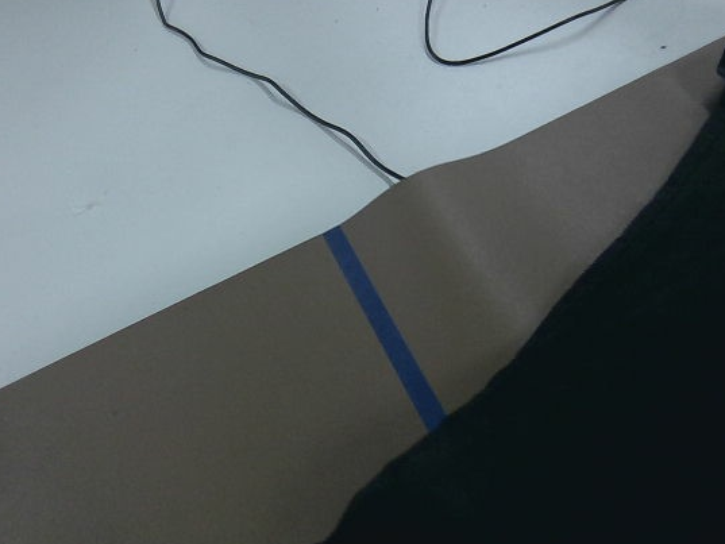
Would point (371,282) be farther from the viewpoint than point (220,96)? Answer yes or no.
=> No
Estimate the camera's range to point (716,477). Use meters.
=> ~0.234 m
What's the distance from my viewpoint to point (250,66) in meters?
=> ~0.560 m
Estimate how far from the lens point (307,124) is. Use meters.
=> ~0.512 m
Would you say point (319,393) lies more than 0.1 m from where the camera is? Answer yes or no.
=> Yes
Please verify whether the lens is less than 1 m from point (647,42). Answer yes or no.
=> Yes
